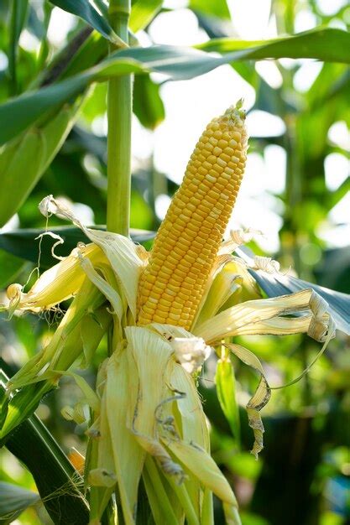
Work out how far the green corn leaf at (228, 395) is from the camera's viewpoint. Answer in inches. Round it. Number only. 37
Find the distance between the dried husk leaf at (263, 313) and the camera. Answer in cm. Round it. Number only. 80
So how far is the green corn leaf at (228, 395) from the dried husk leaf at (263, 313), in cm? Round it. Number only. 16
